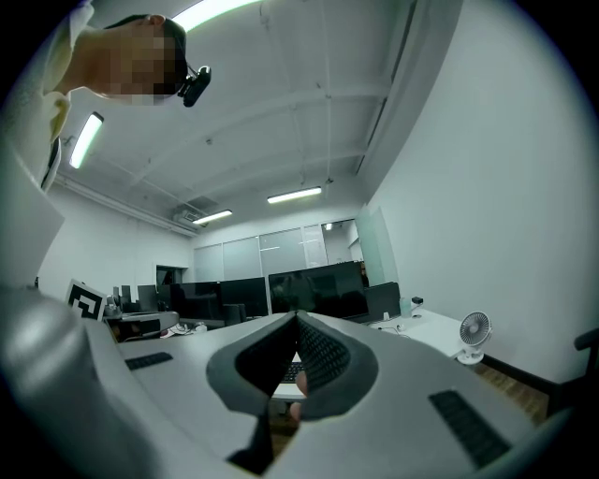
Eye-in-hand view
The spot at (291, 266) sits 347.5 centimeters from the camera.
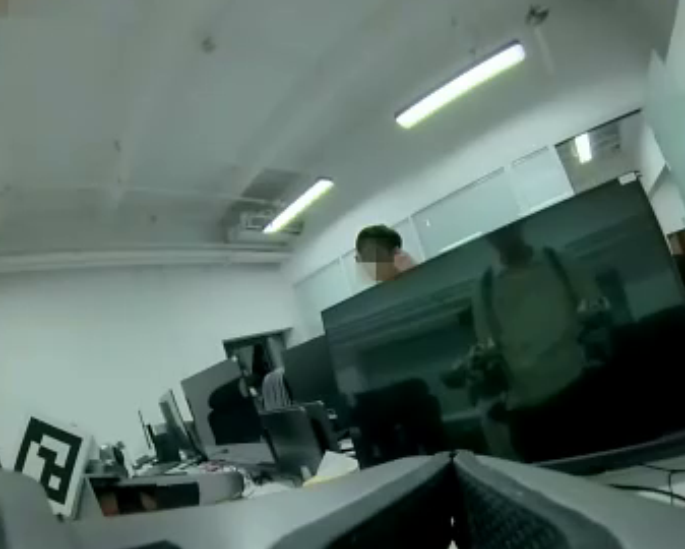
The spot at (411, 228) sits 345.9 centimeters from the camera.
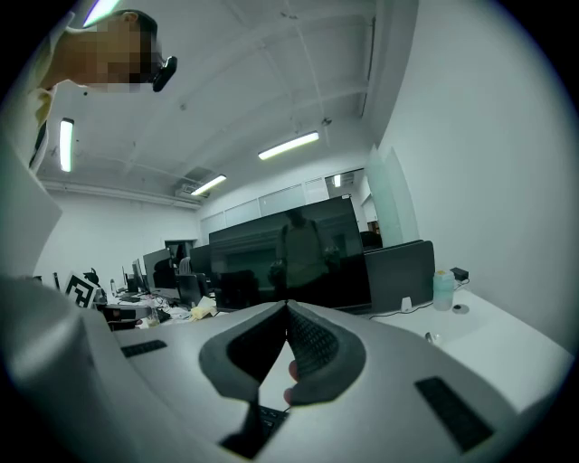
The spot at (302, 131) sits 276.9 centimeters from the camera.
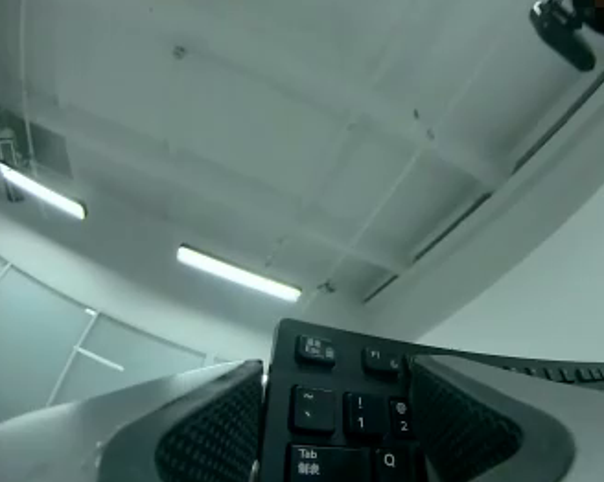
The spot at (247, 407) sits 8.1 centimeters from the camera.
